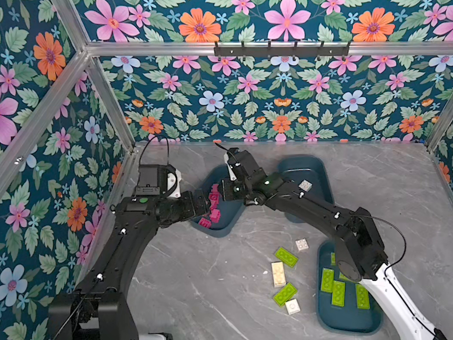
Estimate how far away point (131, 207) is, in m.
0.59
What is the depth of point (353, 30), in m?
0.92
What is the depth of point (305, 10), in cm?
87.1
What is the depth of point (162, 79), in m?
1.04
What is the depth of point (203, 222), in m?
0.98
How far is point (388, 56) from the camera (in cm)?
98.6
